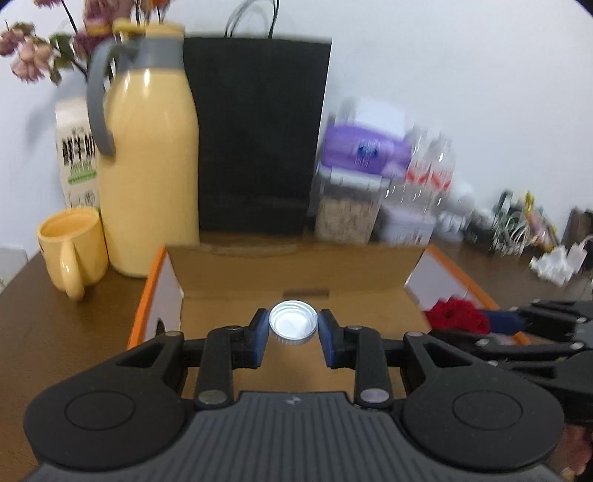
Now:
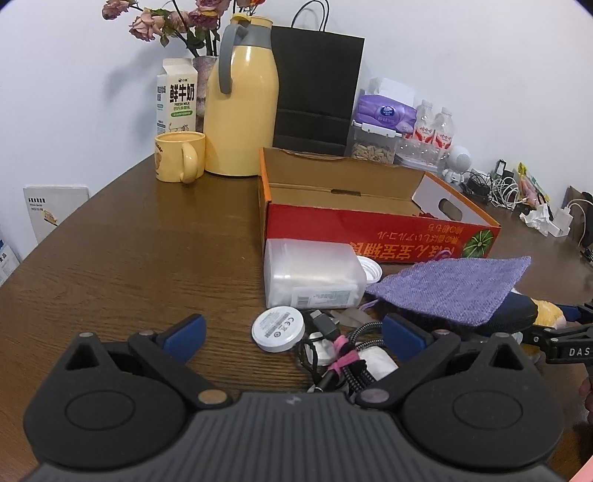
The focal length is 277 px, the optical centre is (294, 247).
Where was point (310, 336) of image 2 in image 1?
out of view
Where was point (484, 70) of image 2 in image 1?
[490, 80]
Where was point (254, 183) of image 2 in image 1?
hidden
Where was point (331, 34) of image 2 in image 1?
[283, 41]
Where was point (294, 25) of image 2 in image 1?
[234, 33]
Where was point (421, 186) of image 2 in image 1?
[416, 269]
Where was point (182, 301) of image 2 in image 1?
out of view
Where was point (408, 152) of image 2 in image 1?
[397, 199]
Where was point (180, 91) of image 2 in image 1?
[76, 147]
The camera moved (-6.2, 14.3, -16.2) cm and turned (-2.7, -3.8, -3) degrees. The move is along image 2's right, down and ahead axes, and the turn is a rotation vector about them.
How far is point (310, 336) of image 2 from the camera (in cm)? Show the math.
Match in image 1: out of view, so can't triangulate
Estimated depth ≈ 20.6 cm
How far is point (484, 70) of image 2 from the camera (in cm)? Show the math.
Match in image 1: (490, 80)
Lens distortion: too large to triangulate
Estimated depth ≈ 55.1 cm
